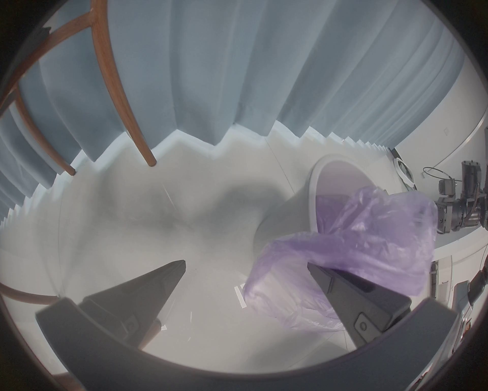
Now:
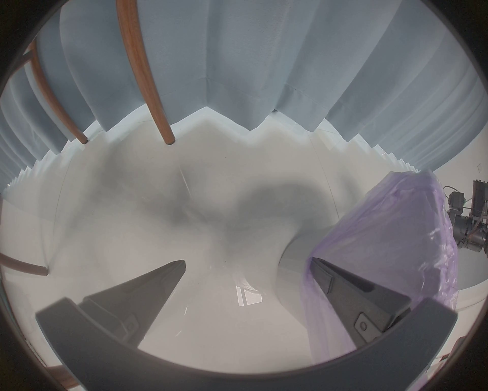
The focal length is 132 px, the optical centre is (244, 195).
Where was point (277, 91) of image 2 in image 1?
[233, 109]
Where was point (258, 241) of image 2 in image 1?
[235, 232]
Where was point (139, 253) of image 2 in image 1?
[143, 261]
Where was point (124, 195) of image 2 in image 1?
[121, 216]
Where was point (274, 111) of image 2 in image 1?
[233, 124]
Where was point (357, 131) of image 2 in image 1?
[307, 126]
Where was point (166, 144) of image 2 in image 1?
[149, 166]
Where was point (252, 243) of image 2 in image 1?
[231, 234]
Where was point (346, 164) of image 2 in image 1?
[302, 157]
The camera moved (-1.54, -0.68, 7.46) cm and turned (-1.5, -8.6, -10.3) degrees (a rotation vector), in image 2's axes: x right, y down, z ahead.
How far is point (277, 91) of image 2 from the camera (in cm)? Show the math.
In image 1: (233, 109)
Lens distortion: too large to triangulate
Depth ~ 26.0 cm
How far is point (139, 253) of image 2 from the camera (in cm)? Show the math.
In image 1: (143, 261)
Lens distortion: too large to triangulate
Depth ~ 18.9 cm
